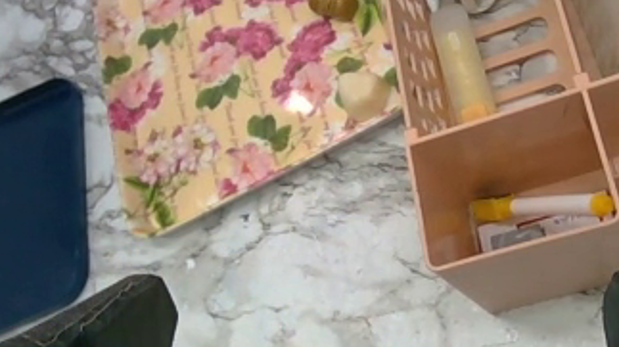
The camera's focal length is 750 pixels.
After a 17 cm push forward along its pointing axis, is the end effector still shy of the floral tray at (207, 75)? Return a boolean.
True
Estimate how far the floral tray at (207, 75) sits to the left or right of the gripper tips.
13.6 cm left.
